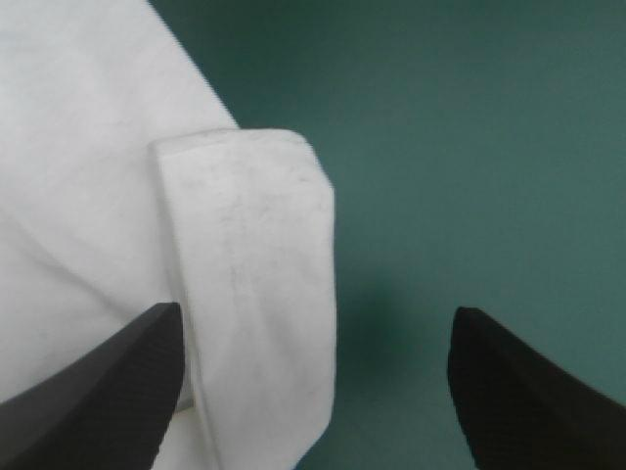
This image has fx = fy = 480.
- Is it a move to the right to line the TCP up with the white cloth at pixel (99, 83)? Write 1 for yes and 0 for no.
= 0
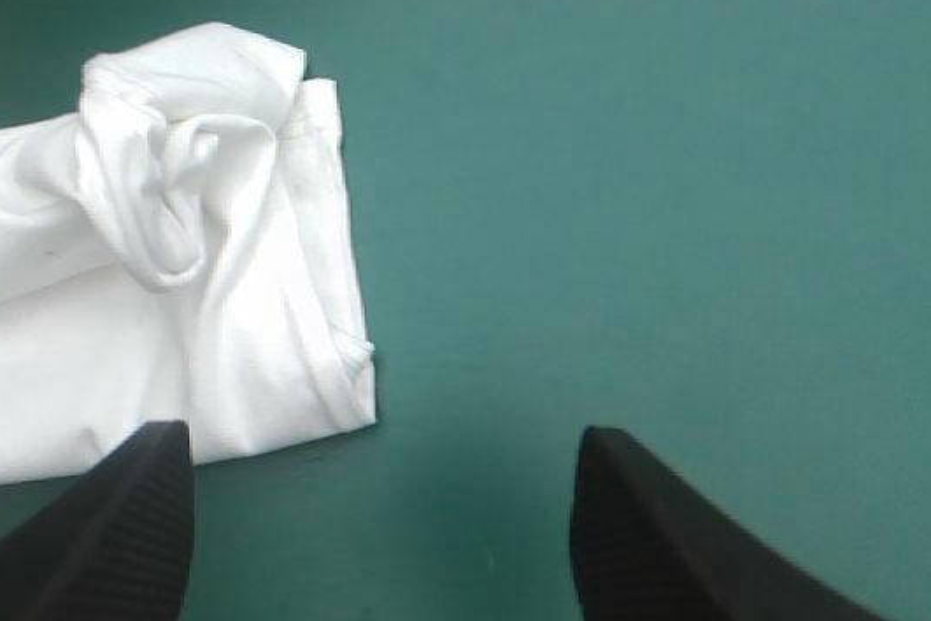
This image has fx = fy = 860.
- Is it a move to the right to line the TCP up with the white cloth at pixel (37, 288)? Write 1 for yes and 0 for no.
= 0
